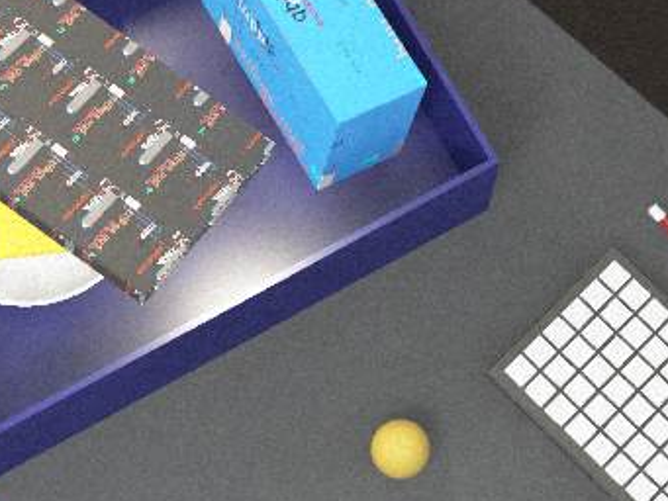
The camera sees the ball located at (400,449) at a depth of 100.9 centimeters.
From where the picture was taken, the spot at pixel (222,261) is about 108.0 centimeters away.
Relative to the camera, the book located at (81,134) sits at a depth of 97.8 centimeters.
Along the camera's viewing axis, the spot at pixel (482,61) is 111.1 centimeters out.
